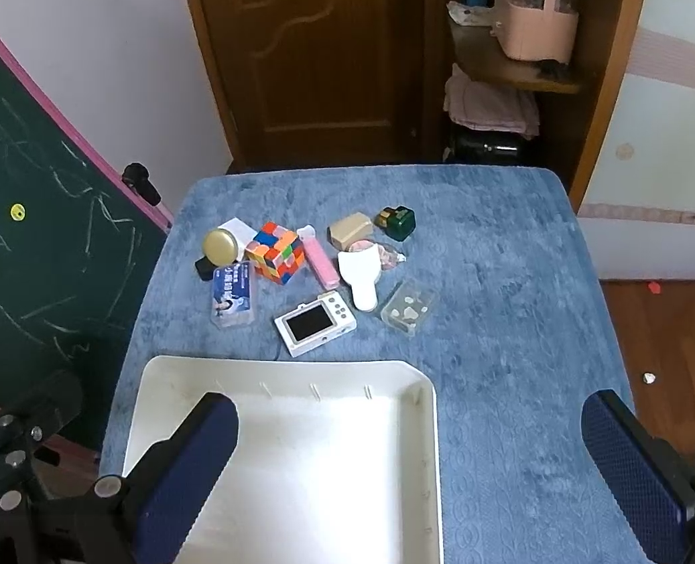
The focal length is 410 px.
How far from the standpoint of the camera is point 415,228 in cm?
58.5

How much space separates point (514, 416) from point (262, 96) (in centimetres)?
149.2

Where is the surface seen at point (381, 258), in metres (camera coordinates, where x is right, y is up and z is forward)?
(0.044, 0.031, 0.544)

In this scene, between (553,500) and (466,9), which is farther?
(466,9)

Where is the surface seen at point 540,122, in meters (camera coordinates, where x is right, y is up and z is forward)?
(0.551, 0.470, 1.049)

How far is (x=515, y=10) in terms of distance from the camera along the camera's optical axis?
72.1 cm

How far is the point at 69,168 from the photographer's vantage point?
0.605 meters

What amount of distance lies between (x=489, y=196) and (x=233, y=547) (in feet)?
1.944

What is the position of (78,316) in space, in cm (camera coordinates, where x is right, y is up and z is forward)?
(-46.1, -5.8, 59.3)

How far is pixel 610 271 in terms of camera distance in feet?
3.898

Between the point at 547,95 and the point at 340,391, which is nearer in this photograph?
the point at 340,391

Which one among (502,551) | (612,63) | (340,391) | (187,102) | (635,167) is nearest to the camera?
(502,551)

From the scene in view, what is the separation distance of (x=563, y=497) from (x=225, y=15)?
1.610 m

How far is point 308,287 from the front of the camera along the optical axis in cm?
54.9

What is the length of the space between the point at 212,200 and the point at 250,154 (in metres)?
1.147

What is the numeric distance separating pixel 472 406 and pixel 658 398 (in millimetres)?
984

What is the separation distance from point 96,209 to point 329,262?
0.473 m

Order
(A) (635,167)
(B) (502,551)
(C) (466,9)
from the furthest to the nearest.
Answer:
(C) (466,9), (A) (635,167), (B) (502,551)

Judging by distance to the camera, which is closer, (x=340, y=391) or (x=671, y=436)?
(x=340, y=391)

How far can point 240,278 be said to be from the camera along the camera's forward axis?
0.533 meters

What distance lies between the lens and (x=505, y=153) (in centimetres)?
111.2

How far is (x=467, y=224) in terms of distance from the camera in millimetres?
577

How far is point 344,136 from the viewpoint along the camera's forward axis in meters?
1.611
